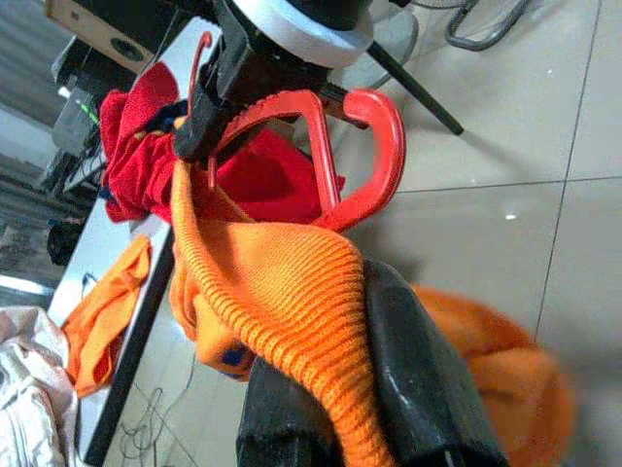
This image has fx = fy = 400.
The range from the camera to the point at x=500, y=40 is 45 inches.
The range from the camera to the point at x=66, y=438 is 19 inches.
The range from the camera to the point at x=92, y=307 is 22 inches.
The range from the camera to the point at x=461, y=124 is 45 inches.
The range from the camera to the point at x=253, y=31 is 5 inches.
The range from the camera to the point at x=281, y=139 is 25 inches.
